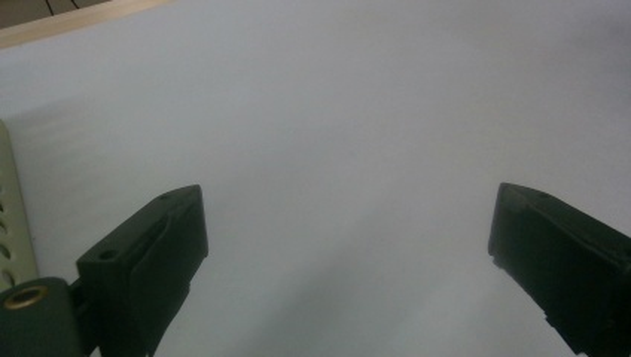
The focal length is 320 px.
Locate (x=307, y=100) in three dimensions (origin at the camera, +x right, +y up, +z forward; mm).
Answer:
(-6, 59, 242)

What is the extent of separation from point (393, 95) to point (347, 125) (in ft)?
0.163

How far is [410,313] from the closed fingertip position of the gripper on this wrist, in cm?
7.3

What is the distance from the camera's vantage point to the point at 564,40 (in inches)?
11.68

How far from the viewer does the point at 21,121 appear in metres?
0.228

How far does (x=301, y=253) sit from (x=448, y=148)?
12.1 centimetres

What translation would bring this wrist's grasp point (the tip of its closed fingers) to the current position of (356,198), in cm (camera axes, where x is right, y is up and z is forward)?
(1.4, -0.4, 7.4)

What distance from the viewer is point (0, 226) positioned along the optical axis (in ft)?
0.491

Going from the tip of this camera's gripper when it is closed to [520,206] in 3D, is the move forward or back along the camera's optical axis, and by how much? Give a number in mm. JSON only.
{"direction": "back", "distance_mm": 32}

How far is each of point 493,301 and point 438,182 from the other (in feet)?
0.234

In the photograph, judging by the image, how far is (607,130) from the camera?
0.225 m

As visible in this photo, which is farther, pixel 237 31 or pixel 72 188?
pixel 237 31

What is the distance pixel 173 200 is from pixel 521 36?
345 millimetres

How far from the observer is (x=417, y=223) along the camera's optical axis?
0.178 metres

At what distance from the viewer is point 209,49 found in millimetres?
284

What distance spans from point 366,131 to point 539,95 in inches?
5.64

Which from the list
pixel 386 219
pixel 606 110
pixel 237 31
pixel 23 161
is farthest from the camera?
pixel 237 31

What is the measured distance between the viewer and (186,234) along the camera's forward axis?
0.270 feet

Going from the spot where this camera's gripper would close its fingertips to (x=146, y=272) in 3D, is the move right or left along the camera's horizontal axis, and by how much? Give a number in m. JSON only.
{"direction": "left", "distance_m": 0.044}

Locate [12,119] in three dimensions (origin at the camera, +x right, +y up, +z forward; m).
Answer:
(-0.216, 0.042, 0.229)

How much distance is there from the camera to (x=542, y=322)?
0.147 metres

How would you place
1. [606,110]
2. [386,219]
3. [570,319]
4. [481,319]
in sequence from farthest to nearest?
1. [606,110]
2. [386,219]
3. [481,319]
4. [570,319]

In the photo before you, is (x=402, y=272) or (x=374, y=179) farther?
(x=374, y=179)

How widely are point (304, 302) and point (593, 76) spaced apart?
0.296 meters

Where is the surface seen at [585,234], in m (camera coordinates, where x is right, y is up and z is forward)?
(0.057, -0.012, 0.068)

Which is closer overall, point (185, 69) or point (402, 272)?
point (402, 272)

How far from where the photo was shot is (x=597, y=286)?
6.3cm
